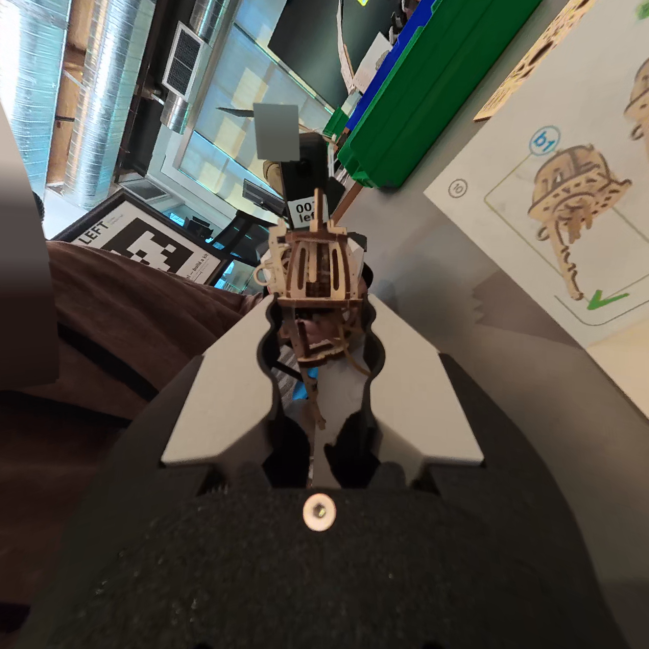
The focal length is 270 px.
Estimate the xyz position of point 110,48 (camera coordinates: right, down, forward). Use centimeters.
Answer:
(-190.0, -245.3, 242.0)

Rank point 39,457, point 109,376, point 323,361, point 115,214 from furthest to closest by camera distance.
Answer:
point 115,214 → point 109,376 → point 39,457 → point 323,361

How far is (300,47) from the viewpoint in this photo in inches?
115.15

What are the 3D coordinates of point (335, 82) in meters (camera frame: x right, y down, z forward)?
(0.128, -2.731, 3.071)

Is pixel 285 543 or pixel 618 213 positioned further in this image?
pixel 618 213

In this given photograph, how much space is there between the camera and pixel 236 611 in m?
0.039

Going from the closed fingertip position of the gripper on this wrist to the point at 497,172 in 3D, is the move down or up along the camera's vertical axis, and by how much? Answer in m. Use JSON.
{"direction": "up", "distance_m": 0.039}

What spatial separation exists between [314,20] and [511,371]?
4.124 meters

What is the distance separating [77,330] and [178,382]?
0.896ft

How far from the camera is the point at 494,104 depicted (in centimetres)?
29.1

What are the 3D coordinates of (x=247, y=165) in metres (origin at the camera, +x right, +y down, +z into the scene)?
(-1.369, -2.837, 4.868)

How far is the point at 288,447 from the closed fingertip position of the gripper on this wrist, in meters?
0.151

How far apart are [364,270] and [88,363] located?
0.913 ft

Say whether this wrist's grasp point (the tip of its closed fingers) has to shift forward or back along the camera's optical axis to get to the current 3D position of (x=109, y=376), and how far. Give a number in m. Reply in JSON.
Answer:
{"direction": "forward", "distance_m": 0.116}

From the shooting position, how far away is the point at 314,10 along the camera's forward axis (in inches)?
108.60

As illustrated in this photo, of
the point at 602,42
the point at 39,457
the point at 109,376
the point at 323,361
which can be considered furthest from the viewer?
the point at 109,376

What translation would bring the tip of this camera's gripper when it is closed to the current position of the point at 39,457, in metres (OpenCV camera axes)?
(-0.211, 0.114, 0.050)

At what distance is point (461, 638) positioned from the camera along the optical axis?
0.121 ft

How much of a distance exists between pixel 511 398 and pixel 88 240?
31.98 inches

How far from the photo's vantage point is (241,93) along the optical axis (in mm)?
4277

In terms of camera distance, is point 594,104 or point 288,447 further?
point 288,447

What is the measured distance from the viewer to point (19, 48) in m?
1.882

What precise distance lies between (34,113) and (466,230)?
11.760ft

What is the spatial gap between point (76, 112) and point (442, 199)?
4.227 meters

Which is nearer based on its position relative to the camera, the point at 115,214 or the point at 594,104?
the point at 594,104

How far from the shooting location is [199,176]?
16.312ft

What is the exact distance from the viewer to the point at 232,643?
0.120ft
